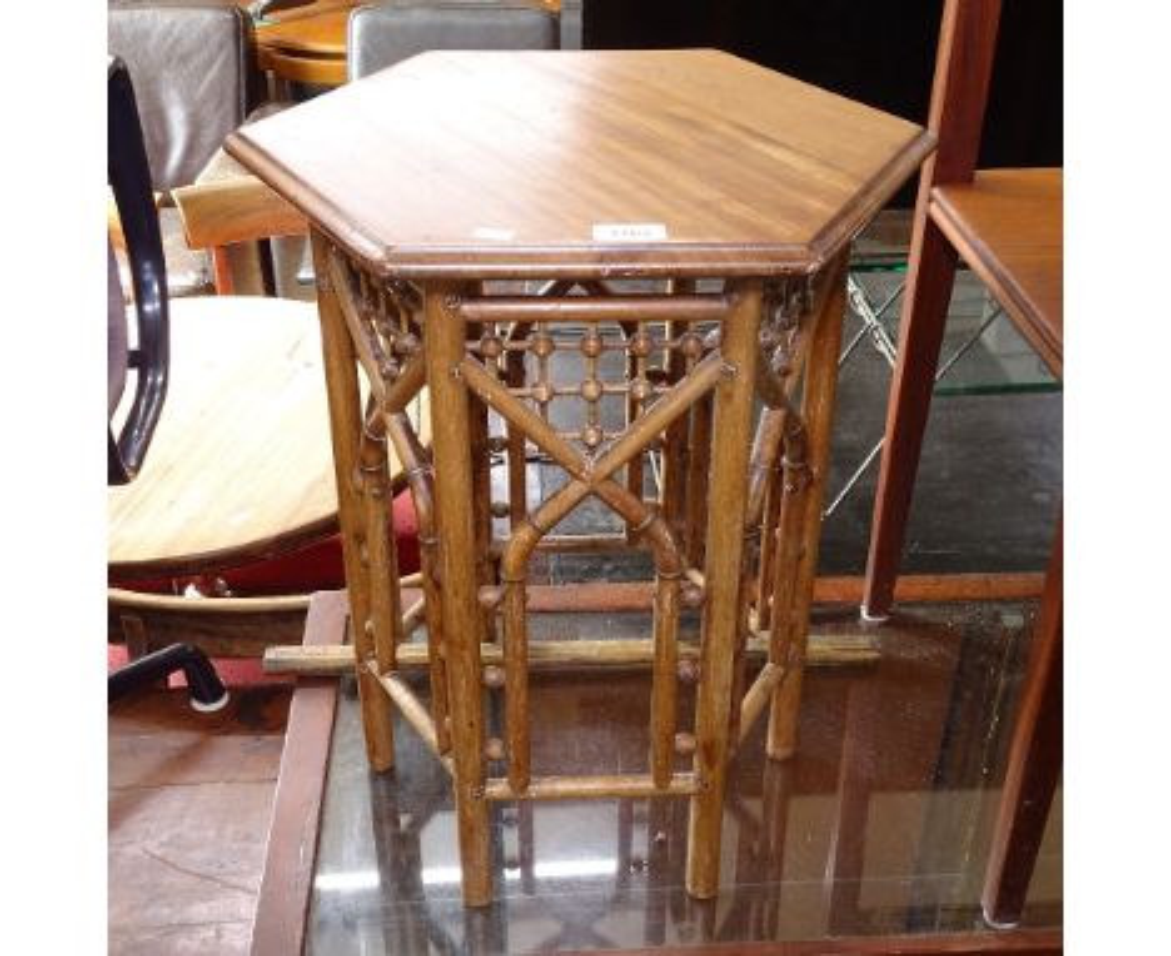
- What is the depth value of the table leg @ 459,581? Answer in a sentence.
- In camera coordinates, the table leg @ 459,581 has a depth of 5.1 feet.
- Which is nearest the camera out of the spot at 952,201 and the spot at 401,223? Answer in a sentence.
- Comparing the spot at 952,201 and the spot at 401,223, the smaller distance from the camera belongs to the spot at 401,223.
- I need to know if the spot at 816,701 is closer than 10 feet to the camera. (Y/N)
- Y
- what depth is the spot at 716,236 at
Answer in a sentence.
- The spot at 716,236 has a depth from the camera of 4.6 feet.
